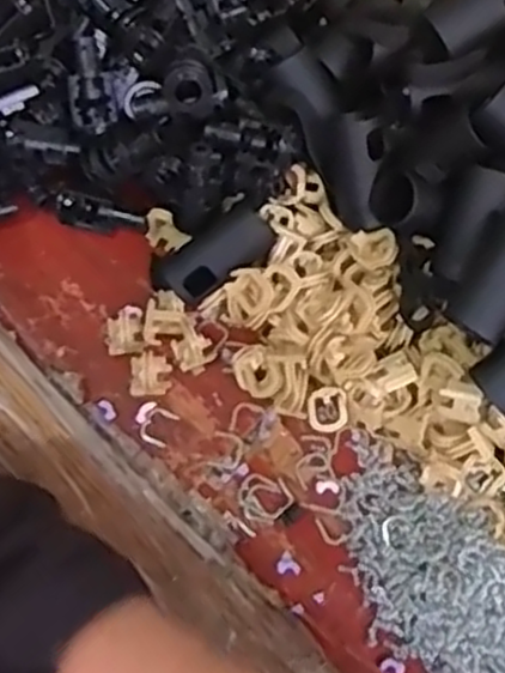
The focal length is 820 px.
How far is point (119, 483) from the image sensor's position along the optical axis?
428mm

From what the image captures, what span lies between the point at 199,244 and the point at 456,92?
164 mm

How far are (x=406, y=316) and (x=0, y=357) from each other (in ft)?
0.722

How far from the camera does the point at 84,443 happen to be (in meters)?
0.436

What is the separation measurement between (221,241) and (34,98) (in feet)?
0.496

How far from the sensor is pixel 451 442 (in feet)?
1.399

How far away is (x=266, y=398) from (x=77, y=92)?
0.660 ft

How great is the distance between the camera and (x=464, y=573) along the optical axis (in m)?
0.404

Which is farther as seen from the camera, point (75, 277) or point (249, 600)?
point (75, 277)

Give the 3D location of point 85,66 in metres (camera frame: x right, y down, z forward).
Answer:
(-0.094, -0.151, 0.450)

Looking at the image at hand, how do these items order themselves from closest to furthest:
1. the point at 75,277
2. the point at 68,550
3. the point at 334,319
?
the point at 68,550 → the point at 334,319 → the point at 75,277

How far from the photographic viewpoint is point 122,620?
0.297 m

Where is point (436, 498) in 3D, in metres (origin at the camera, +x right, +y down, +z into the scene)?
(0.095, 0.083, 0.428)

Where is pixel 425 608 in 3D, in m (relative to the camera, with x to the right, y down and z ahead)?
(0.084, 0.130, 0.408)

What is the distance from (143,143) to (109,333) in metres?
0.110

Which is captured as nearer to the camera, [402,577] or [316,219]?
[402,577]

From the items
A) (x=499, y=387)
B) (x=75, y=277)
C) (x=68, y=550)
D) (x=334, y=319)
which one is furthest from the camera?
(x=75, y=277)

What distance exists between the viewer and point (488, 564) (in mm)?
402

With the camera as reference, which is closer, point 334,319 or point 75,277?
point 334,319

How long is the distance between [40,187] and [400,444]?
261 mm

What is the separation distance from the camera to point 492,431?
0.415 meters

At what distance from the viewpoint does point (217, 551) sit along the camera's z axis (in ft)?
1.386

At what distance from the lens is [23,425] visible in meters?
0.440
